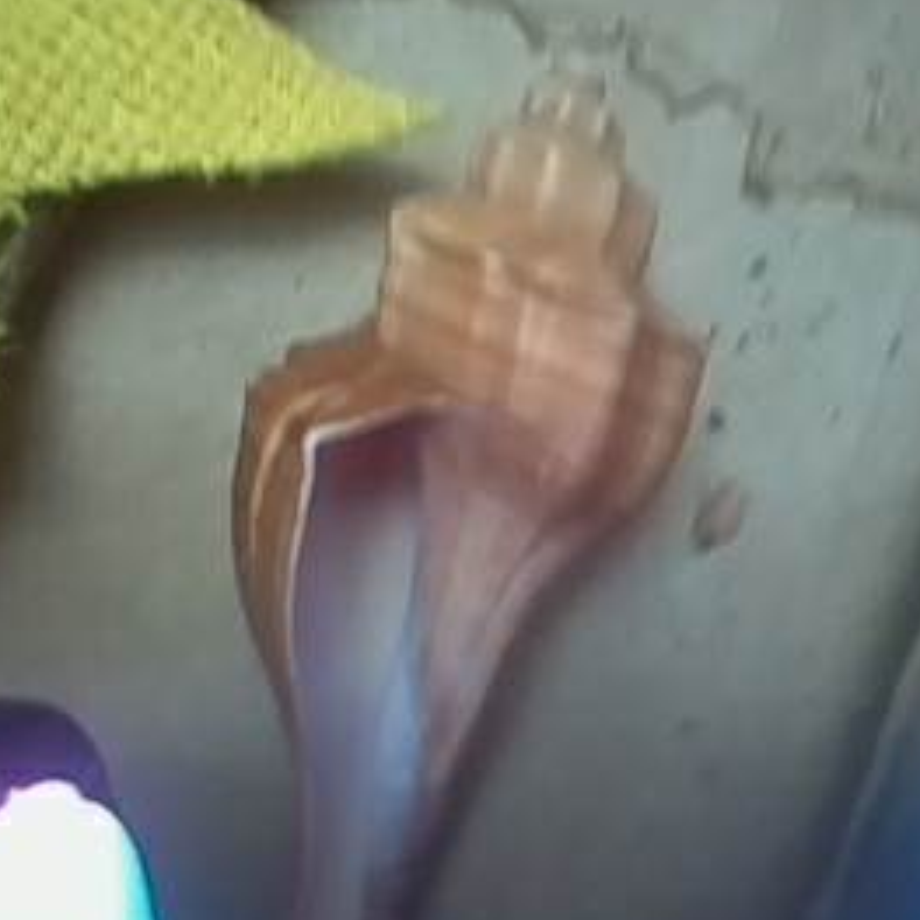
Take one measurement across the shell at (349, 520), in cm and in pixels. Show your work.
Real size ≈ 2.3 cm
Edges: (239, 458), (525, 620)
Apparent size = √((525 − 239)² + (620 − 458)²) = 329 px
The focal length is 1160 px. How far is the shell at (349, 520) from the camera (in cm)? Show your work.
Distance from the camera = focal length × real size / apparent size = 1160 × 2.3 / 329 = 8.1 cm
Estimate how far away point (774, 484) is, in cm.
9.5
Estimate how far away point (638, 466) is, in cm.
7.9
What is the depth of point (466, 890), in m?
0.092
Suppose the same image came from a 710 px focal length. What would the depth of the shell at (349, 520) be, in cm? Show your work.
Distance from the camera = focal length × real size / apparent size = 710 × 2.3 / 329 = 5.0 cm
